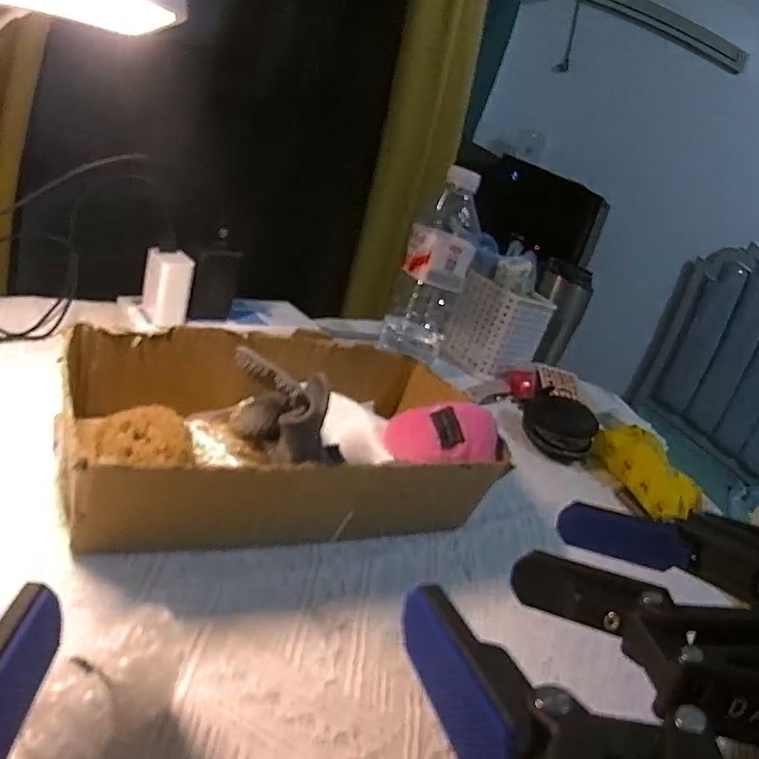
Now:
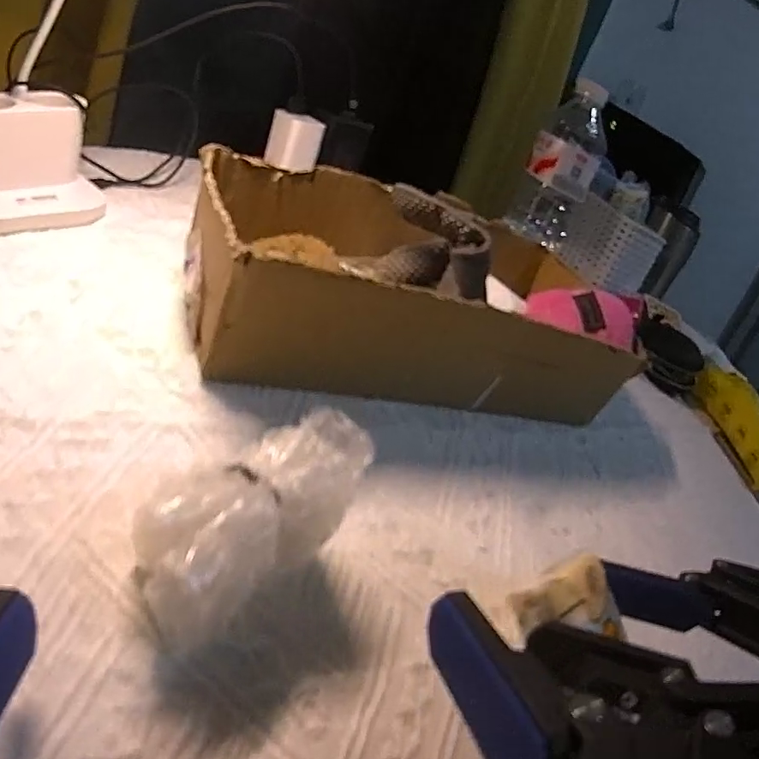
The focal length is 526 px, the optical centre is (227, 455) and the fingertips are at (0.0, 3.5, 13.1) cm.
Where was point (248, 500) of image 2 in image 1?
[84, 688]
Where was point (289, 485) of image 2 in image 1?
[116, 673]
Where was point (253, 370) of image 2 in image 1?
[115, 543]
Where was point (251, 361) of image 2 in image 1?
[110, 537]
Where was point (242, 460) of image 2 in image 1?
[82, 651]
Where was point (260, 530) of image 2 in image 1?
[95, 711]
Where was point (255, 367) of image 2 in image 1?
[116, 540]
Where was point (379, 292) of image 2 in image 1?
[208, 476]
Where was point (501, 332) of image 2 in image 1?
[342, 481]
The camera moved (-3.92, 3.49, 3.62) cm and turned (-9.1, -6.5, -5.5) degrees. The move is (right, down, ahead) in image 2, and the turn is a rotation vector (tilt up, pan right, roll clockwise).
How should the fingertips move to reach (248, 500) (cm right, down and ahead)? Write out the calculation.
Match in image 1: (84, 688)
Lens distortion: too large to triangulate
Depth by eye ≈ 13.1 cm
Right of the camera = (x - centre x) * depth / focal length = (248 - 227) * 13.1 / 526 = 0.5 cm
Down from the camera = (y - centre y) * depth / focal length = (500 - 455) * 13.1 / 526 = 1.1 cm
Offset = (right, down, depth) - fingertips = (0.5, 1.1, 13.1) - (0.0, 3.5, 13.1) = (0.5, -2.4, 0.0) cm
Is that point where the fingertips would close? no
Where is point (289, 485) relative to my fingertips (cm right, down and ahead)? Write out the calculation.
Match in image 1: (116, 673)
Lens distortion: too large to triangulate
Depth by eye ≈ 13.8 cm
Right of the camera = (x - centre x) * depth / focal length = (289 - 227) * 13.8 / 526 = 1.6 cm
Down from the camera = (y - centre y) * depth / focal length = (485 - 455) * 13.8 / 526 = 0.8 cm
Offset = (right, down, depth) - fingertips = (1.6, 0.8, 13.8) - (0.0, 3.5, 13.1) = (1.6, -2.7, 0.7) cm
Is that point where the fingertips would close? no
